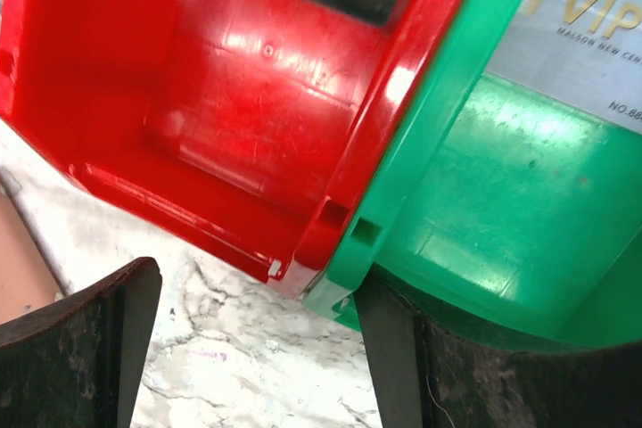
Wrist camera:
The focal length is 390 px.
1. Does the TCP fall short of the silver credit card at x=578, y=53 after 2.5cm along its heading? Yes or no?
yes
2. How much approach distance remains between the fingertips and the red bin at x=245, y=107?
That'd be 7.0cm.
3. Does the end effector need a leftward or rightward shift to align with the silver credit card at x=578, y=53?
Right, no doubt.
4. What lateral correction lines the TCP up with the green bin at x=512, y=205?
Roughly 10.8cm to the right.
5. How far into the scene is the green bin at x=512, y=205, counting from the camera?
16.1cm from the camera.
